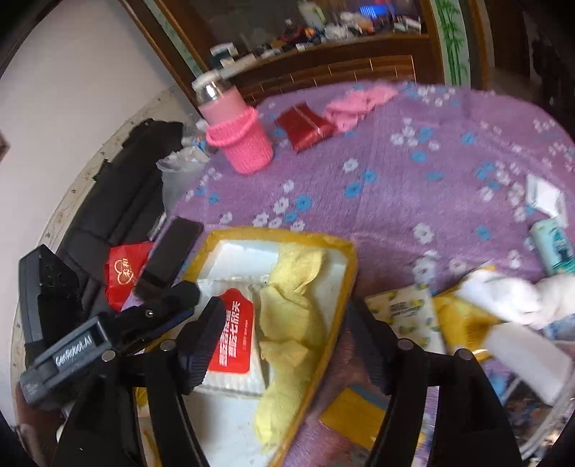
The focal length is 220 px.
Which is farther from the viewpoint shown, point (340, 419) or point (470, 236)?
point (470, 236)

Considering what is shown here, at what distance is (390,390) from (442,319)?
104 millimetres

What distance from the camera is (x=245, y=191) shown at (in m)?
0.34

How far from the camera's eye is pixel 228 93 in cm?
26.0

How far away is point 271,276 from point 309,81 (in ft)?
3.47

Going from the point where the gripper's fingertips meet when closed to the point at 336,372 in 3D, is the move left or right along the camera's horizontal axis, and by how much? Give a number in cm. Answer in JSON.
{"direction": "right", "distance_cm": 4.0}

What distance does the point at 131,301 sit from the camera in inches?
12.09

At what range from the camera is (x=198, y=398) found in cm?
18.3

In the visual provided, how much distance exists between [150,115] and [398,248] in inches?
65.57

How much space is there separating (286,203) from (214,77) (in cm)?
21.9

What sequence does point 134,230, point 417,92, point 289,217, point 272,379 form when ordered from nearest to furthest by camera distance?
point 272,379
point 289,217
point 417,92
point 134,230

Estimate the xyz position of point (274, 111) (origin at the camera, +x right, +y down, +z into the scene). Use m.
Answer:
(-0.032, -0.326, 0.484)

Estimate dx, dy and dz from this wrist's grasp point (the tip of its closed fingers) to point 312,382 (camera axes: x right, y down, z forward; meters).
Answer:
(0.017, 0.062, 0.002)

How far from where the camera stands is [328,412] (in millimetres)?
124

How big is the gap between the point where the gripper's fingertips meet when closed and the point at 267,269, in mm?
115

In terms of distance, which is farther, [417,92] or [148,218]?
[148,218]

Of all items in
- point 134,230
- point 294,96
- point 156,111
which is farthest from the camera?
point 156,111

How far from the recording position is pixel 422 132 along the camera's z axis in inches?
10.68

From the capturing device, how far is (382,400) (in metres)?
0.12

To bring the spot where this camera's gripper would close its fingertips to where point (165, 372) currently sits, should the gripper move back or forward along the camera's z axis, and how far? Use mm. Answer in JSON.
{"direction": "back", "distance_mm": 70}

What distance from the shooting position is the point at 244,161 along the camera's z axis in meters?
0.34

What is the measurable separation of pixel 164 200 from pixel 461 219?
1006mm

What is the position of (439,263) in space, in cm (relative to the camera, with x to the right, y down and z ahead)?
(14.3, 2.0, 17.1)

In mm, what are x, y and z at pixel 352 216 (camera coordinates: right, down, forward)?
(72, -29, 238)

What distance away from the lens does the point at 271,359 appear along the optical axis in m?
0.15

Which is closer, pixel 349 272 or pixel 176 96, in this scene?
pixel 349 272

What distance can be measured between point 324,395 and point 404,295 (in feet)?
0.34
